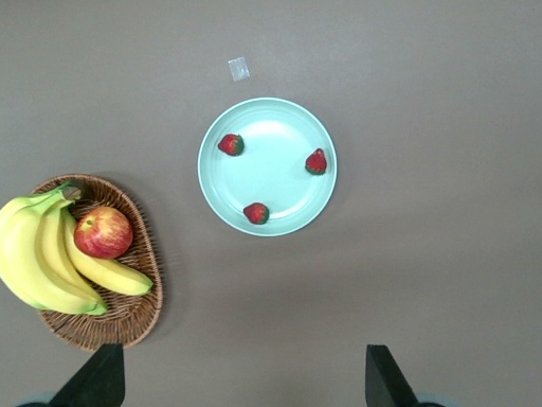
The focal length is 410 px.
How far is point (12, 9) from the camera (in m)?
0.60
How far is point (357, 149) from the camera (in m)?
0.60
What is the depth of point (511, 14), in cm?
55.9
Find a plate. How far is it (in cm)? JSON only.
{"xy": [279, 167], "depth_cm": 60.2}
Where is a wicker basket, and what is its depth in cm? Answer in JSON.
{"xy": [139, 305], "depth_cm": 63.8}
